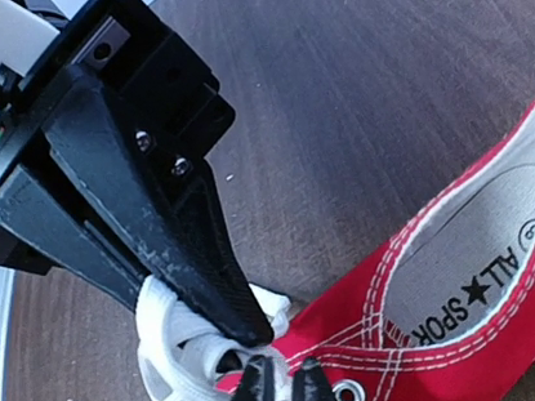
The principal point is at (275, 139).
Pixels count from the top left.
**With axes x right, y down, z forward, give the vector in inches that goes from the camera to the insole.**
2.6, 1.9, 5.6

**If the gripper's fingertips are the origin and the axes are the camera's (x right, y down, z forward), what are the shoe's coordinates in inches?**
2.1, 0.5, 1.8

